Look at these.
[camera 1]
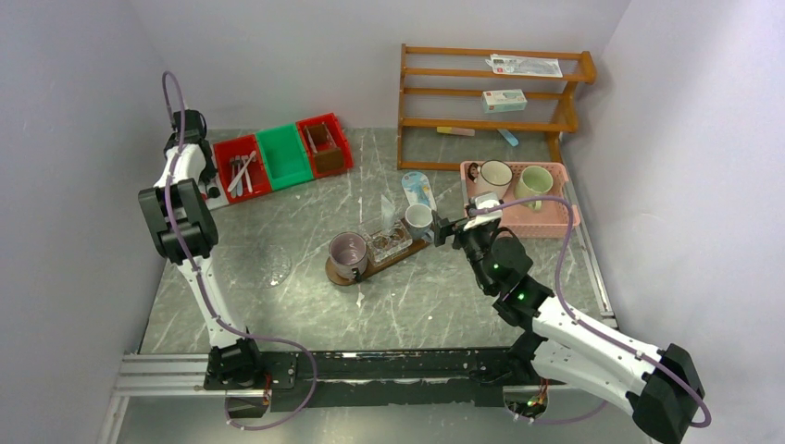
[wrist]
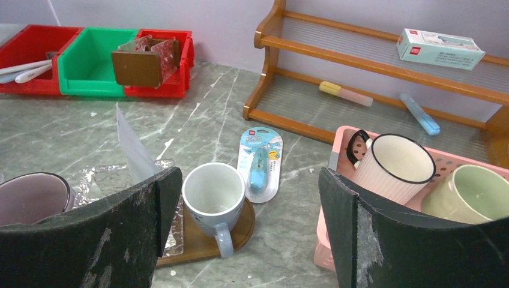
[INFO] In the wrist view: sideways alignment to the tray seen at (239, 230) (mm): 21 to the left
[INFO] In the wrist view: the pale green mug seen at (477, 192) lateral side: right
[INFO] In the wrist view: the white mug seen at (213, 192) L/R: left
